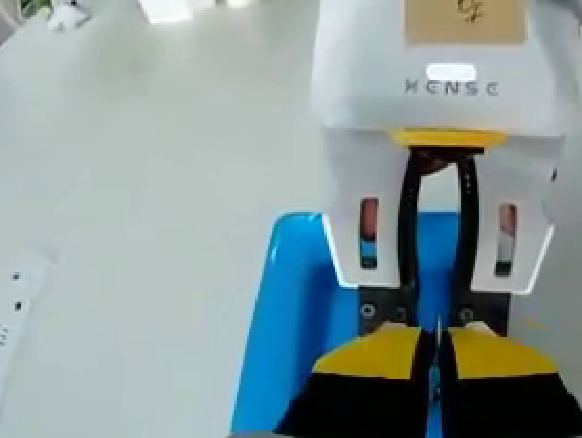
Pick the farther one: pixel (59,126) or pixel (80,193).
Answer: pixel (59,126)
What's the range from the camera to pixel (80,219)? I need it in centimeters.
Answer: 38.0 centimetres
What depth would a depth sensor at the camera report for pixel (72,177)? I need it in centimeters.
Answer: 42.1 centimetres
